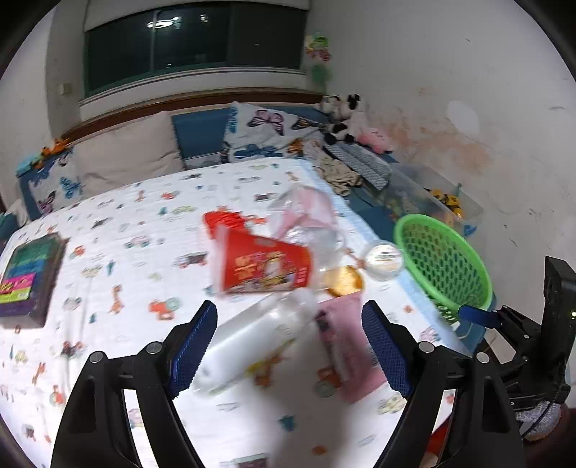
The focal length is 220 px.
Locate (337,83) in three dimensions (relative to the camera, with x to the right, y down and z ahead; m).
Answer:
(0.381, -1.232, 1.336)

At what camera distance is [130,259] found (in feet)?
0.976

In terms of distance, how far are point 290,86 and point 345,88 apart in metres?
0.645

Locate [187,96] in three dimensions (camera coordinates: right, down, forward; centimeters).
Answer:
(-68.0, -100.5, 113.8)

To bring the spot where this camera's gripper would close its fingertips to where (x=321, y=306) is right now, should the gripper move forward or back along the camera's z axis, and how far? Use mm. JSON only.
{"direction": "forward", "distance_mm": 122}

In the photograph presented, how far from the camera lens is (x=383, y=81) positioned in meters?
0.983

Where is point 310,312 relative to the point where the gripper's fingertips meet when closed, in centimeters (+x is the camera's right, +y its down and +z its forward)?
(2.6, 4.0, 10.9)

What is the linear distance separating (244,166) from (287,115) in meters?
0.801

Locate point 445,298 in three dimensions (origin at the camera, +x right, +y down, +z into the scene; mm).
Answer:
(247, 85, 277)

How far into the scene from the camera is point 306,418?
0.175 m

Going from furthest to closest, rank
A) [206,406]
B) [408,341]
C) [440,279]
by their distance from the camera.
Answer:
[440,279]
[206,406]
[408,341]

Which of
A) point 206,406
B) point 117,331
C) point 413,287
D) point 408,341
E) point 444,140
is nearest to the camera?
point 408,341

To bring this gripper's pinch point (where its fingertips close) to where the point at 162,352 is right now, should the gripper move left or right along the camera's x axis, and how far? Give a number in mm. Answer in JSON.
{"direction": "left", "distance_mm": 47}

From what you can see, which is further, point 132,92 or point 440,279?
point 132,92

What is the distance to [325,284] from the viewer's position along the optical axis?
0.896ft

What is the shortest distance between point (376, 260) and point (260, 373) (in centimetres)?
23.1

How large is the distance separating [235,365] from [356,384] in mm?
128

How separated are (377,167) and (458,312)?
39.69 inches

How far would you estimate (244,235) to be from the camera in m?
0.250

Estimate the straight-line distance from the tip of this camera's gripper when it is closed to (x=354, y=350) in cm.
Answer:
13.0

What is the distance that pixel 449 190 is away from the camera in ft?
2.777

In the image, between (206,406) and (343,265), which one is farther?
(343,265)

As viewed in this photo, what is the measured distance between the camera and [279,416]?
0.175m

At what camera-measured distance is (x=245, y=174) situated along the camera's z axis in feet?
1.733

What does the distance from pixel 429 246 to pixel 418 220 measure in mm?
92

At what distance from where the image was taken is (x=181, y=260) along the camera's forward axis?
0.310 m

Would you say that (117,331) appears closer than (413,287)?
Yes
